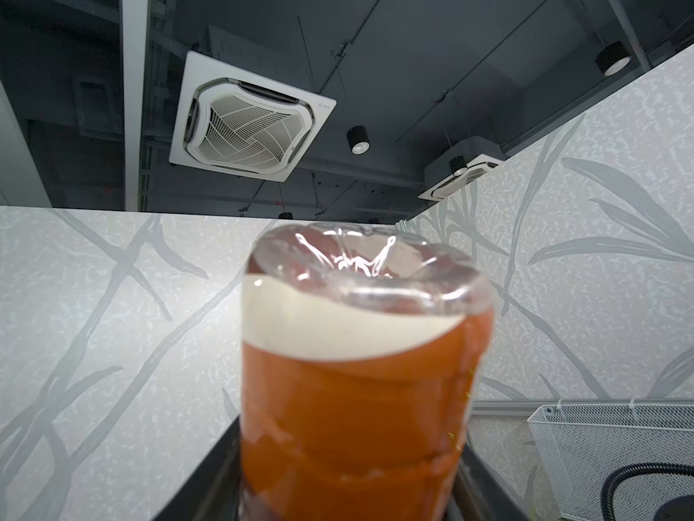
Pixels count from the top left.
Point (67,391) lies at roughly 17.2 in from the camera.
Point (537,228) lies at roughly 29.2 in from the camera.
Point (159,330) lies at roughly 21.0 in from the camera.
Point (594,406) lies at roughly 25.1 in from the camera.
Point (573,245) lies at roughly 27.0 in from the camera.
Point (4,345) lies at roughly 16.2 in from the camera.
